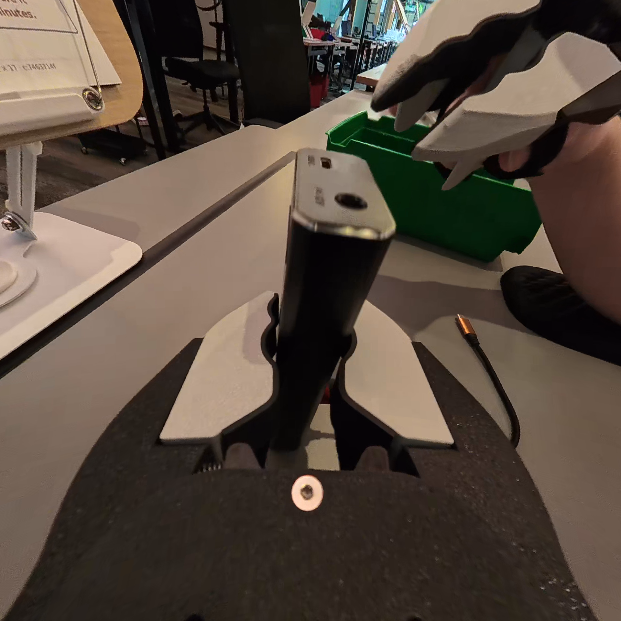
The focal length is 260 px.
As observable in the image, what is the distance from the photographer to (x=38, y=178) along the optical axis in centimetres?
168.0

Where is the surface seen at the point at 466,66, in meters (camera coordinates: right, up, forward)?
(0.074, 0.116, 0.124)

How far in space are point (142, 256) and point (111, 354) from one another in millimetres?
126

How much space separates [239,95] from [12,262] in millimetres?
4446

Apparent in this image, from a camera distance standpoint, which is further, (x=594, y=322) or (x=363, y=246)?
(x=594, y=322)

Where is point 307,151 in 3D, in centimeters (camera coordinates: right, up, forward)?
(-0.1, 5.1, 8.4)

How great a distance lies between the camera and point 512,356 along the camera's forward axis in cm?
26.1

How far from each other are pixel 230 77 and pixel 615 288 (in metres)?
2.840

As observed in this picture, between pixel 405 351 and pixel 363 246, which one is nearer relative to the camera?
pixel 363 246

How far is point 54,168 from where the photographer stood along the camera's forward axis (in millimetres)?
1796

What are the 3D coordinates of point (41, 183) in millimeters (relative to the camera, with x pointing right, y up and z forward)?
(-1701, 800, 1646)

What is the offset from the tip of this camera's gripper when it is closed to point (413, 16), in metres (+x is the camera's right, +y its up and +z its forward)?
(1.952, 5.580, 4.806)

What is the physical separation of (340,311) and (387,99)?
0.103 meters

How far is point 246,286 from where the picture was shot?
27.6cm

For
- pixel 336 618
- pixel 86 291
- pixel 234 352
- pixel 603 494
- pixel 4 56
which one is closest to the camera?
pixel 336 618

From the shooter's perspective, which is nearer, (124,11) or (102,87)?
(102,87)

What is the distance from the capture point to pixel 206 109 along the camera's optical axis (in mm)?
2420

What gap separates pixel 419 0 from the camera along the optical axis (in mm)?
4401

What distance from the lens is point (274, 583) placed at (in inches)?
1.54

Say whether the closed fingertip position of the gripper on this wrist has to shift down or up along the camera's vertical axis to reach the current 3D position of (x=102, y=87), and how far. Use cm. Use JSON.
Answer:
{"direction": "up", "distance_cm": 15.6}

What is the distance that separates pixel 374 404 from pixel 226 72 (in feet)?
9.789

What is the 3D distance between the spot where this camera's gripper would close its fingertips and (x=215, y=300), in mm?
145

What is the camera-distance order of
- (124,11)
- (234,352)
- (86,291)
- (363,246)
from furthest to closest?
1. (124,11)
2. (86,291)
3. (234,352)
4. (363,246)

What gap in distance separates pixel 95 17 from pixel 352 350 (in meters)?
0.297

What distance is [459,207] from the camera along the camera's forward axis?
33.6cm

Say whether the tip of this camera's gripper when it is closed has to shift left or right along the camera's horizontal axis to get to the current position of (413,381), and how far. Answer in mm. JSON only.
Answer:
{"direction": "right", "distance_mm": 32}

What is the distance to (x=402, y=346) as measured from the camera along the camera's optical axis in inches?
3.59
